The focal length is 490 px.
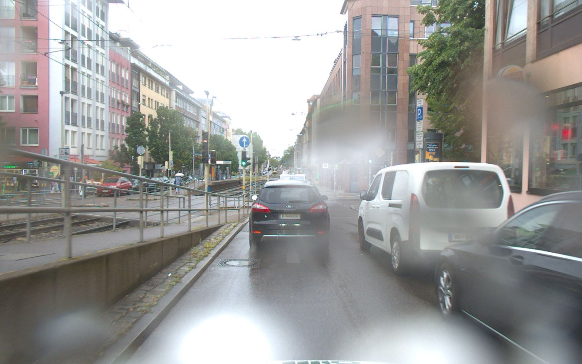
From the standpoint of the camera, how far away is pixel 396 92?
4557cm

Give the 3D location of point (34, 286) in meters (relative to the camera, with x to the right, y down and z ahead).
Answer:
(-1.93, 0.76, 3.62)

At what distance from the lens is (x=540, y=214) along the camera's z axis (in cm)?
406

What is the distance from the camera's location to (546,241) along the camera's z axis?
3.75m

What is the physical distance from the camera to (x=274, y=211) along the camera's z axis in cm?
997

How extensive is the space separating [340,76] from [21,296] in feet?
171

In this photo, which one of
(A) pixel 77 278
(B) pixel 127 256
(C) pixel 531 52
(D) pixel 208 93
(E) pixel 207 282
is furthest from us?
(D) pixel 208 93

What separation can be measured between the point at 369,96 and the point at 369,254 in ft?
121

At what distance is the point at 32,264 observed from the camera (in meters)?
3.90

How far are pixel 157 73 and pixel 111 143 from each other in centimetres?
2420

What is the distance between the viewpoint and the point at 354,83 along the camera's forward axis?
152ft

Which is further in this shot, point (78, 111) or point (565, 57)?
point (78, 111)

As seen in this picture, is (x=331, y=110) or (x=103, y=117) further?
(x=331, y=110)

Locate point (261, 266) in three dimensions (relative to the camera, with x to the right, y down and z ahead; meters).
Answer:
(-0.68, 1.65, 9.75)

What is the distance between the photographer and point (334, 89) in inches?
2321

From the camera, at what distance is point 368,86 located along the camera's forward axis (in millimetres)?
45397

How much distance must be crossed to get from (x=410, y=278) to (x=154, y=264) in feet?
12.4

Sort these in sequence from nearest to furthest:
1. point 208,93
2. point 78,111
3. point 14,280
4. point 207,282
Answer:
point 14,280 < point 207,282 < point 208,93 < point 78,111

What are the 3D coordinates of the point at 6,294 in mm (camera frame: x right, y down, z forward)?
(-1953, 746, 3306)

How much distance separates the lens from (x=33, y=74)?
4710 centimetres

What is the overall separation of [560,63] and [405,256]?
19.1 feet

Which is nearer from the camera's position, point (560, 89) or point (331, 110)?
point (560, 89)

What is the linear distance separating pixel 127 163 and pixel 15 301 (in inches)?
2235
